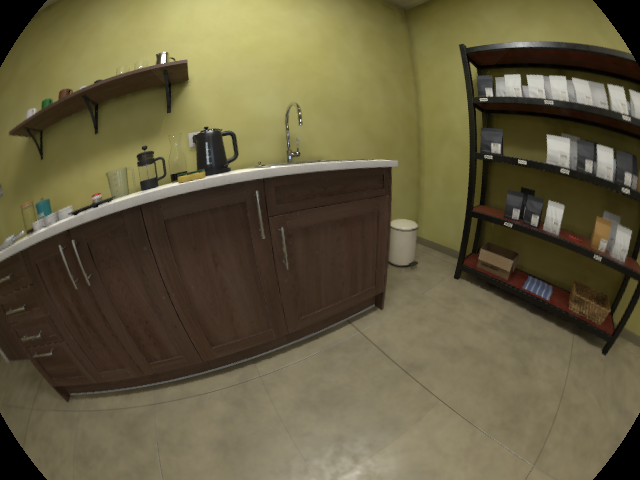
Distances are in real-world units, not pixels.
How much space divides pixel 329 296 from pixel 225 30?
5.632 feet

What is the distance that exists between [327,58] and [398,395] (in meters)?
2.065

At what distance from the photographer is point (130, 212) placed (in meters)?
0.519

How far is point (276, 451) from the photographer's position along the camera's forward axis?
0.541m

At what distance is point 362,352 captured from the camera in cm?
102.2

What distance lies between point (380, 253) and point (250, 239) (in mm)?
691

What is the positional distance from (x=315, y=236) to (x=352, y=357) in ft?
2.116

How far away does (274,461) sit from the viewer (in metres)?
0.499

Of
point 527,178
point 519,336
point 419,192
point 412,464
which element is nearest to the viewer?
point 412,464

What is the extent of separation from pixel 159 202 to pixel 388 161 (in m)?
0.944

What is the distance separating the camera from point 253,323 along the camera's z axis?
885 millimetres

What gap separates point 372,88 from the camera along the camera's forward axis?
1.456 m

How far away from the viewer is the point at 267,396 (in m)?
0.793

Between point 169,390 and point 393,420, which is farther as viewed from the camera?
point 169,390

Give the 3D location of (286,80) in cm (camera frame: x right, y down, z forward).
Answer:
(-21.5, -102.6, 113.9)

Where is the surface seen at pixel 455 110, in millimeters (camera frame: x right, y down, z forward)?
(1199, -1146, 1441)

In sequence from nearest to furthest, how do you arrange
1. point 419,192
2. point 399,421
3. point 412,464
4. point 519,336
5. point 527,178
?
point 412,464 < point 399,421 < point 519,336 < point 527,178 < point 419,192

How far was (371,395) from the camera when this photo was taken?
775 millimetres

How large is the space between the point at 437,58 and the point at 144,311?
2.752m

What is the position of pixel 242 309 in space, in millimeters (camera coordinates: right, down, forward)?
(-322, 288, 840)

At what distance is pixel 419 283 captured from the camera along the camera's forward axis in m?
1.557

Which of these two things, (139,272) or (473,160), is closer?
(139,272)
